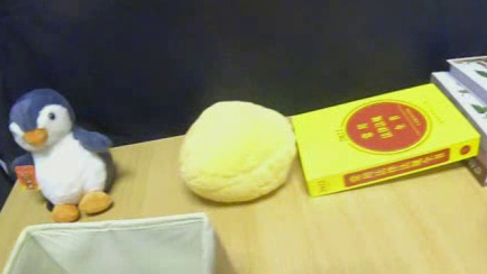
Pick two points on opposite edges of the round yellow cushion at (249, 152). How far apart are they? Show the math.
Actual size ~ 16.1 cm
Opposite edges: (178, 152), (297, 152)
Size in pixels = 297 - 178 = 119 px
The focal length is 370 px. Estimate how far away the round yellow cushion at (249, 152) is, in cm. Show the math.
Depth = focal length * actual size / size in pixels = 370 * 16.1 / 119 = 50.1 cm
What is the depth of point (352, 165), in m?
0.497
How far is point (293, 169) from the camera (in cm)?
56.7
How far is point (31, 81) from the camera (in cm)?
68.8
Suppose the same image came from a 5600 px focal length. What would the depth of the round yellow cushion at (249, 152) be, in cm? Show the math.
Depth = focal length * actual size / size in pixels = 5600 * 16.1 / 119 = 757.6 cm
